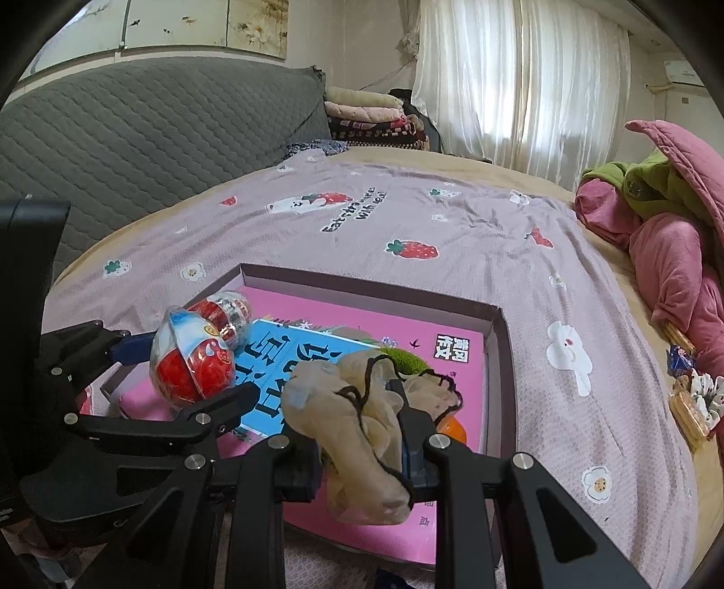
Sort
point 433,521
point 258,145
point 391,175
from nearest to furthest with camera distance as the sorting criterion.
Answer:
1. point 433,521
2. point 391,175
3. point 258,145

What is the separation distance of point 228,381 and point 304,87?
1.740m

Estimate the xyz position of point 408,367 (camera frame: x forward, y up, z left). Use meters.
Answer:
(0.199, -0.037, -0.036)

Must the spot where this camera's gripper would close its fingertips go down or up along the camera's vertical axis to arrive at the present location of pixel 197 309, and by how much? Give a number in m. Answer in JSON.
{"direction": "up", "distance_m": 0.043}

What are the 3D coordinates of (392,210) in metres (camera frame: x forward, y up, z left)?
(0.510, 0.206, -0.065)

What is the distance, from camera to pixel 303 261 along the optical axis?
14.72 inches

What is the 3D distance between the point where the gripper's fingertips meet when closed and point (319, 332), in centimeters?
13.7

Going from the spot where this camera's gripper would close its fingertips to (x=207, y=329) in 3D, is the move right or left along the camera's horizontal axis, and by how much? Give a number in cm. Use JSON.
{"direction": "left", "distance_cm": 8.6}

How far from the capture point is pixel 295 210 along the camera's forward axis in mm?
509

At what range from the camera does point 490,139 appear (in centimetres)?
195.8

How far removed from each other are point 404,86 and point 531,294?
262.6 centimetres

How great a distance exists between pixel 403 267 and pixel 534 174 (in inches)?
102.71

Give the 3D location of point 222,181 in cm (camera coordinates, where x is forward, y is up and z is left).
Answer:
(85.1, 50.3, 50.8)

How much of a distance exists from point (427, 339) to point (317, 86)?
1846 mm

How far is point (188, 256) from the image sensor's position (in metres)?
0.374

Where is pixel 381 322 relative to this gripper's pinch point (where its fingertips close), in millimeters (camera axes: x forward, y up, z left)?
(141, 31, -20)

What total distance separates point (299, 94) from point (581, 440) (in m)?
1.746

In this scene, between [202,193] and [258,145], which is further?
[258,145]

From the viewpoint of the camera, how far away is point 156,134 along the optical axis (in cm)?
53.3

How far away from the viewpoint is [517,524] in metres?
0.046

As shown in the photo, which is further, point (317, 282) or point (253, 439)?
point (317, 282)

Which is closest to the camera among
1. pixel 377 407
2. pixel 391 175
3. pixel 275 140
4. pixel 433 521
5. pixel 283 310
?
pixel 377 407

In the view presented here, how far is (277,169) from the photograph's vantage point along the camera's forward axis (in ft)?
2.548

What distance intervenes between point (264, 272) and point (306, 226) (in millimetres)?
176

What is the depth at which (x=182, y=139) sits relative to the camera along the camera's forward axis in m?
0.633

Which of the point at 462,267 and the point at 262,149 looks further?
the point at 262,149

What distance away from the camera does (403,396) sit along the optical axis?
10.2cm
